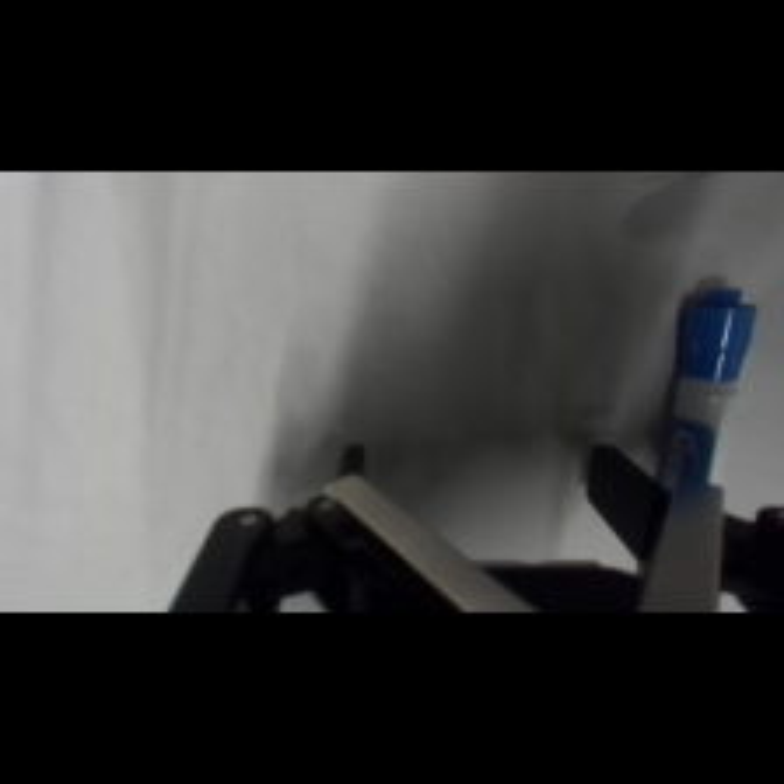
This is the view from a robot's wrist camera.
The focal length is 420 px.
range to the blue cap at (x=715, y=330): 13.9 centimeters
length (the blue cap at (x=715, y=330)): 2.9 centimeters
